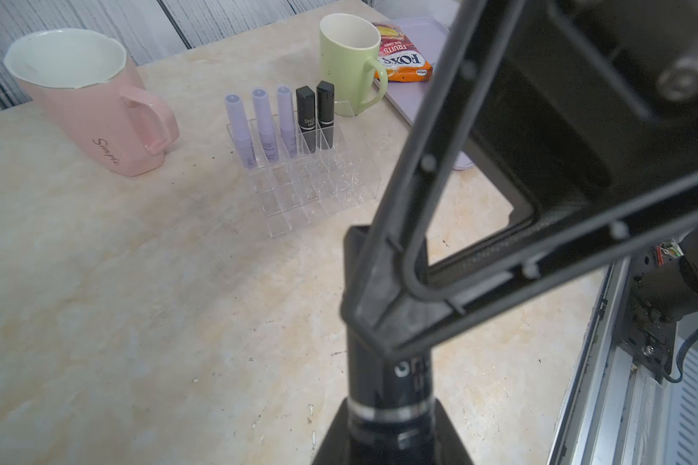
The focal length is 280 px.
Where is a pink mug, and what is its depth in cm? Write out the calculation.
Pixel: (84, 97)
Opposite edges: (61, 128), (131, 61)
Size in the image = √((131 - 61)² + (128 - 61)²) = 97 px
Actual size ≈ 8.3 cm
Depth = focal length · actual size / size in the image = 280 · 8.3 / 97 = 24.0 cm
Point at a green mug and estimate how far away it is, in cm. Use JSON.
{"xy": [349, 62], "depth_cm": 37.4}
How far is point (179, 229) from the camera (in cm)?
30.5
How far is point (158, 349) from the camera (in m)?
0.249
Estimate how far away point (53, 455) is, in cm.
20.5
